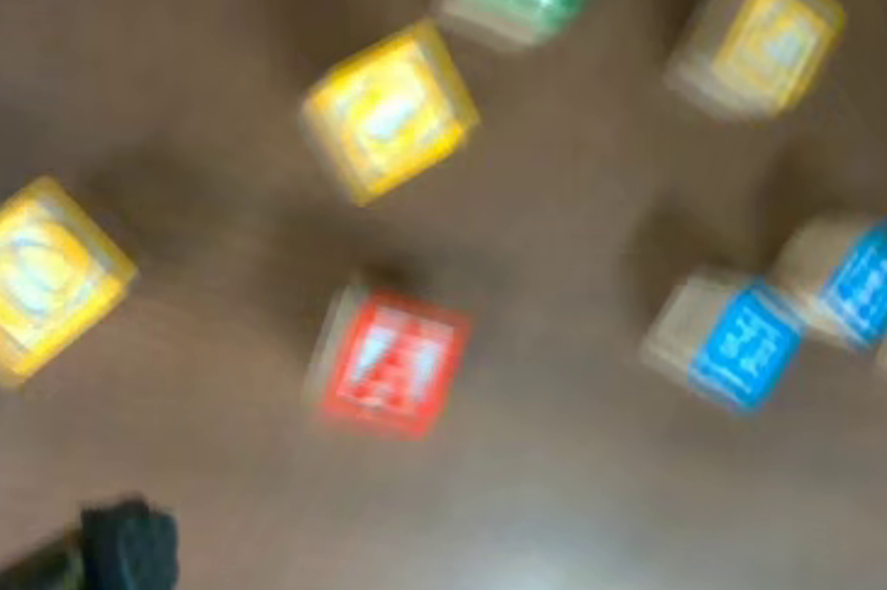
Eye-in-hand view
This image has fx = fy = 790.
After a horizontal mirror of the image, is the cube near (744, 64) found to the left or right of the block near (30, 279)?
left
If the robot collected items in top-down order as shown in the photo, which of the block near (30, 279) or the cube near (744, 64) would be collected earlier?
the cube
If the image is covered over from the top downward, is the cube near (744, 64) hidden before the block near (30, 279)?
yes
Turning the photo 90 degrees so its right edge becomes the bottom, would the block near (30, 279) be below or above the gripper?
above
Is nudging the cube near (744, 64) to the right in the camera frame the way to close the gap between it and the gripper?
no
